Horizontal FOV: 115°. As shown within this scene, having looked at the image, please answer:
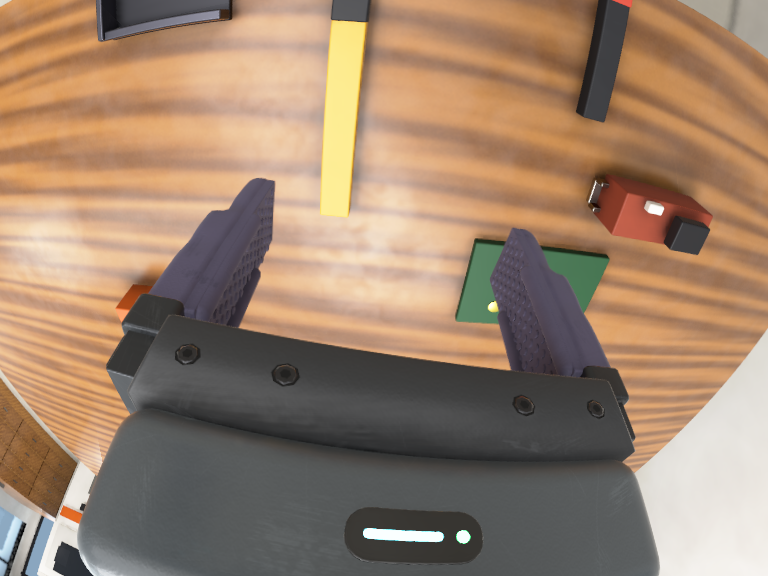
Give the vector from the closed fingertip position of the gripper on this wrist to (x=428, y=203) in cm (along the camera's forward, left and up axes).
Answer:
(24.3, -4.4, 6.7)

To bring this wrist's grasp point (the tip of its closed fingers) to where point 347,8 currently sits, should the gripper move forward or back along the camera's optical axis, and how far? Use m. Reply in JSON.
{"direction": "forward", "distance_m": 0.103}

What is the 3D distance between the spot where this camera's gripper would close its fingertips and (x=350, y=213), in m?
0.262

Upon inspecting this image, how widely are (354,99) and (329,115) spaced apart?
2.7cm

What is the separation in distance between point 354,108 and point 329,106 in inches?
0.89

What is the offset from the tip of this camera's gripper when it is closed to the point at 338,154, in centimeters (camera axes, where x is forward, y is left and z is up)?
(18.9, 4.5, 10.2)

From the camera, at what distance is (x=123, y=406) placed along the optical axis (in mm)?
698

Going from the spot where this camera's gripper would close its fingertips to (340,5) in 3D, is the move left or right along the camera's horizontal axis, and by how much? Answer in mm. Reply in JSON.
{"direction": "left", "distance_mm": 38}

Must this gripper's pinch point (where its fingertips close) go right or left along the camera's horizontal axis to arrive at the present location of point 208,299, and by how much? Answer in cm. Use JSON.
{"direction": "left", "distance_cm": 4.5}

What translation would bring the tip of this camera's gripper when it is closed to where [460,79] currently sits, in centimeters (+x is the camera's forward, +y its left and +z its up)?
(16.0, -6.8, 17.0)

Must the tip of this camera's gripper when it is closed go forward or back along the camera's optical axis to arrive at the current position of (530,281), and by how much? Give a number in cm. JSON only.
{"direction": "back", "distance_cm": 3.1}

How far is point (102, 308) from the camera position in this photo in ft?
1.665

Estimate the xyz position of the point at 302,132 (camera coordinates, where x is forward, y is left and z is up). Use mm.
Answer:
(348, 80, 153)

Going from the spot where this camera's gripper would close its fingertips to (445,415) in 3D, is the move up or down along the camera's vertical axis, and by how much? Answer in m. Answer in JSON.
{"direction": "down", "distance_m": 0.044}

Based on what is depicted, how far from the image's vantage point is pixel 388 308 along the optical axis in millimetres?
488

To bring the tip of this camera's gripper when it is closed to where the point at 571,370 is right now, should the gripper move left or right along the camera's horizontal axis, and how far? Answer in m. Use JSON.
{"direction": "right", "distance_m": 0.047}

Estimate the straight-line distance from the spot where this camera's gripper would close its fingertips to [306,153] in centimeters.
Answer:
25.2

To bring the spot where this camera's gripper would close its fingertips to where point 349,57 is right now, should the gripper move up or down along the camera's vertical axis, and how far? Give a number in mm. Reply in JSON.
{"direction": "up", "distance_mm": 174}

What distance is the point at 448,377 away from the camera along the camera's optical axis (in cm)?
6.8

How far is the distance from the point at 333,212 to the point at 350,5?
0.662 feet
